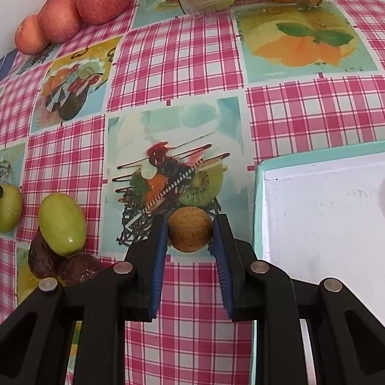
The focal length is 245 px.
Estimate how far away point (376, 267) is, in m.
0.106
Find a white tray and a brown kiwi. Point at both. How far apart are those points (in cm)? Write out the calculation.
White tray: at (344, 237), depth ≈ 12.1 cm
Brown kiwi: at (189, 232), depth ≈ 11.9 cm
Difference in the image plane ≈ 9.5 cm
Depth difference = 12.1 − 11.9 = 0.2 cm
Distance = √(difference in the image plane² + depth difference²) = √(9.5² + 0.2²) = 9.5 cm
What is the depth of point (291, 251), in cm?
13.0
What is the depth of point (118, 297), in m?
0.063
